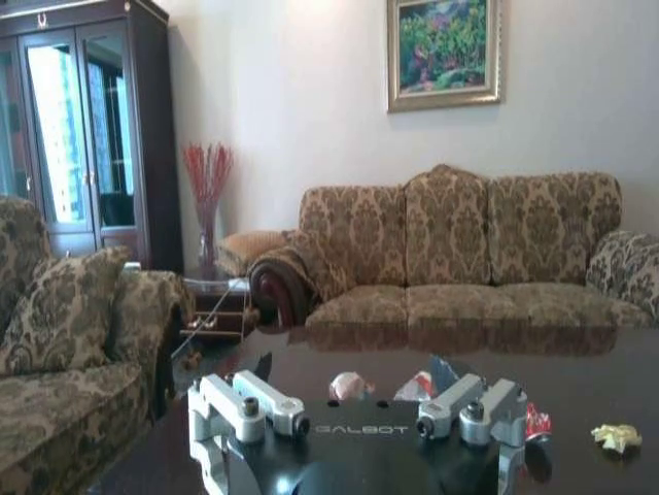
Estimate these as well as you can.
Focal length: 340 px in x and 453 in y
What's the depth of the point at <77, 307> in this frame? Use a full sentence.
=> From the viewpoint of this photo, the point at <77, 307> is 124 cm away.
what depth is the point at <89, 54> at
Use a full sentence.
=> The point at <89, 54> has a depth from the camera of 245 cm.
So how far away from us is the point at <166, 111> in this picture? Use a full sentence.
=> The point at <166, 111> is at a depth of 269 cm.
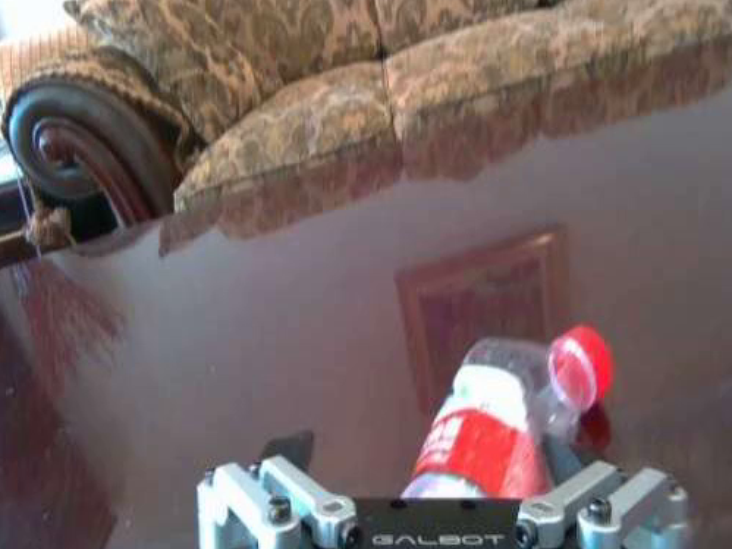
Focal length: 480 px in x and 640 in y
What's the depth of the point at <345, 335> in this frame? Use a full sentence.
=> From the viewpoint of this photo, the point at <345, 335> is 39 cm away.
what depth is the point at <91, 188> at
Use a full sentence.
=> The point at <91, 188> has a depth from the camera of 115 cm.
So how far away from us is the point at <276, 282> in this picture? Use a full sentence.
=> The point at <276, 282> is at a depth of 50 cm.
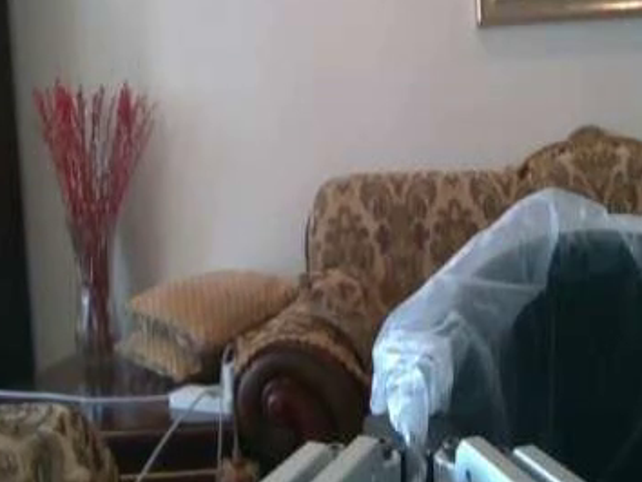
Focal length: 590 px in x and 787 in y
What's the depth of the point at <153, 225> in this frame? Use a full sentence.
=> From the viewpoint of this photo, the point at <153, 225> is 230 cm away.
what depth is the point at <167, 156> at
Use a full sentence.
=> The point at <167, 156> has a depth from the camera of 229 cm.
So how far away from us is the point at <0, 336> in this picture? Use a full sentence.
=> The point at <0, 336> is at a depth of 219 cm.
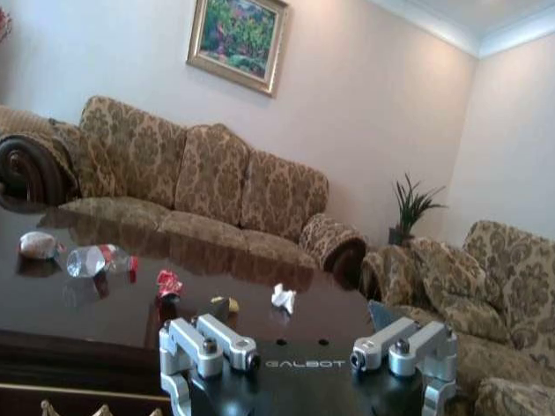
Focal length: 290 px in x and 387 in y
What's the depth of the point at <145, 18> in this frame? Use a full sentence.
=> From the viewpoint of this photo, the point at <145, 18> is 242 cm away.
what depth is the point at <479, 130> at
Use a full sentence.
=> The point at <479, 130> has a depth from the camera of 300 cm.
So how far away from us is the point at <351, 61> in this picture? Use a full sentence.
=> The point at <351, 61> is at a depth of 284 cm.
